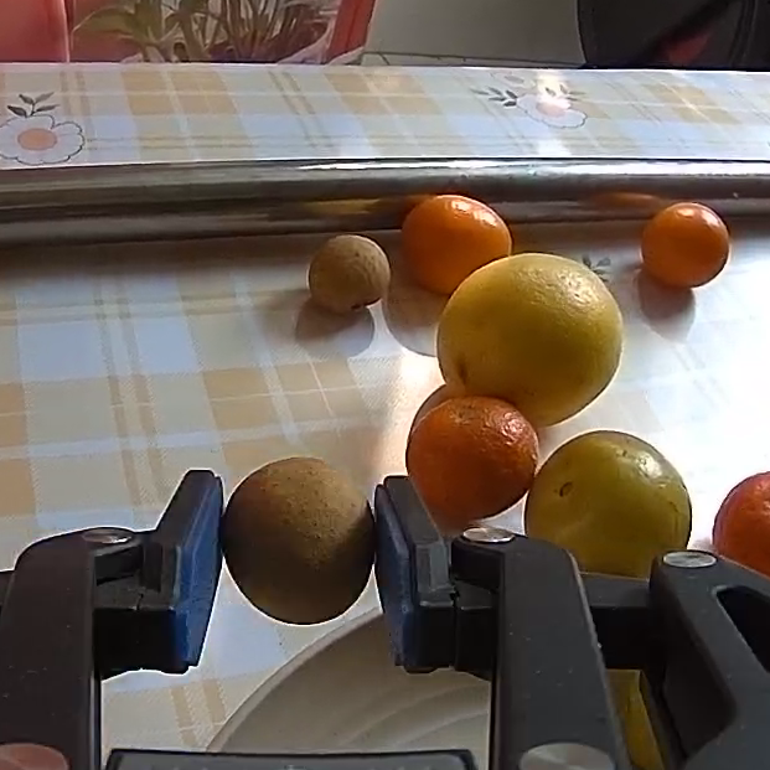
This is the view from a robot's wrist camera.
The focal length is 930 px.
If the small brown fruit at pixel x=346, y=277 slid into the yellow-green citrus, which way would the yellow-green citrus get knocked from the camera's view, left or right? Right.
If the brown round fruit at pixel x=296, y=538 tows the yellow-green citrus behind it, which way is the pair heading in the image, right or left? Left.
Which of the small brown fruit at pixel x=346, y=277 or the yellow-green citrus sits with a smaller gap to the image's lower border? The yellow-green citrus.
